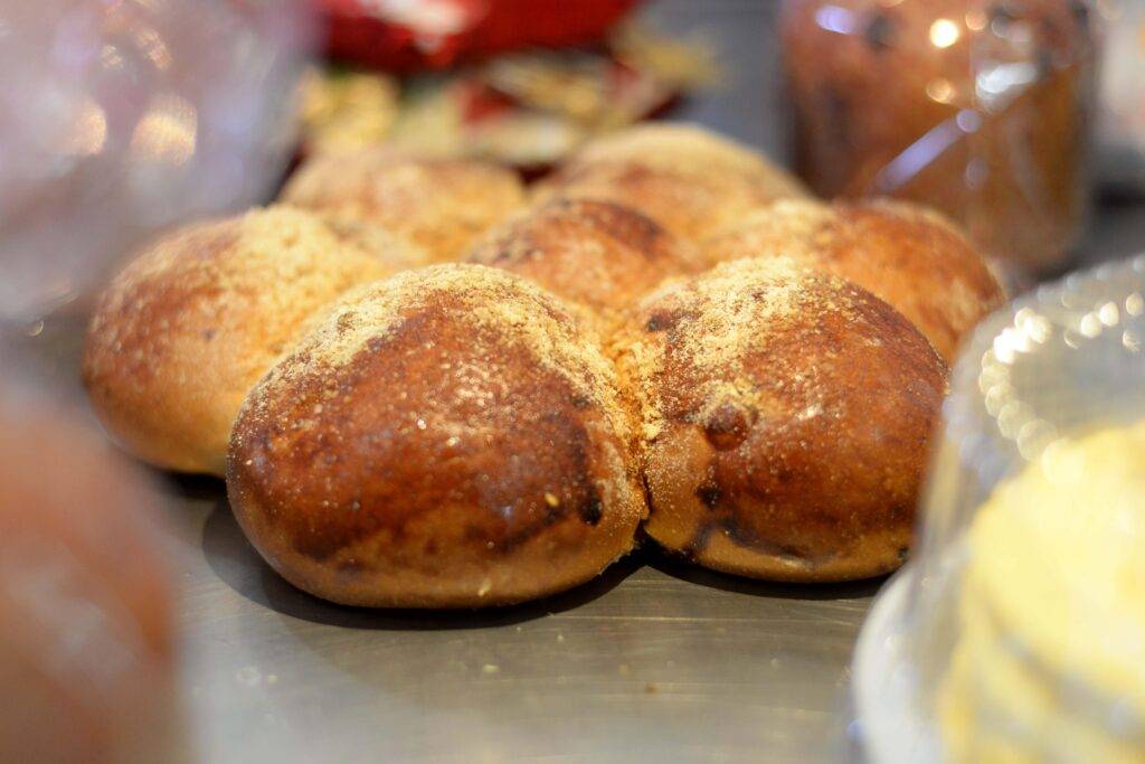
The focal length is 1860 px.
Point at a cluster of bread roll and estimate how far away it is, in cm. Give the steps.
Pixel: (543, 373)
Edge pixels: (91, 379), (997, 303)
Size in the image = √((997 - 91)² + (379 - 303)²) = 909 px
Real size ≈ 21.4 cm
Distance = focal length × real size / size in the image = 1860 × 21.4 / 909 = 43.8 cm
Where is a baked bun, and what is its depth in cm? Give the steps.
Pixel: (439, 446)
Edge pixels: (227, 474), (632, 426)
Size in the image = √((632 - 227)² + (474 - 426)²) = 408 px
Real size ≈ 9.3 cm
Distance = focal length × real size / size in the image = 1860 × 9.3 / 408 = 42.4 cm
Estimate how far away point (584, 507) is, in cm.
42.2
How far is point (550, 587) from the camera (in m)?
0.427
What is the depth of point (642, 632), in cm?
42.4
